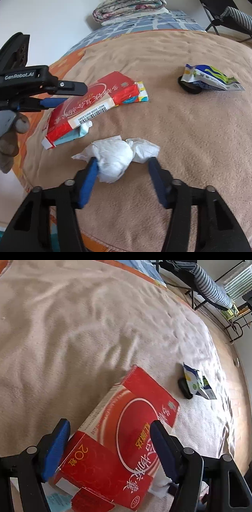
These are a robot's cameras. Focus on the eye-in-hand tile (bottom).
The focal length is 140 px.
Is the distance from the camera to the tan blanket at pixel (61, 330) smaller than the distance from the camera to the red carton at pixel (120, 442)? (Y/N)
N
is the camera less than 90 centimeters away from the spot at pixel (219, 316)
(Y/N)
N
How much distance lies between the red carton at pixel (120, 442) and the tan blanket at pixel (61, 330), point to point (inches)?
5.3
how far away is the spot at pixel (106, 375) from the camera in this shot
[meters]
0.162
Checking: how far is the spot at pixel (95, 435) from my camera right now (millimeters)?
105
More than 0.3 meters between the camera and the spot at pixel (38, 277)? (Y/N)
N
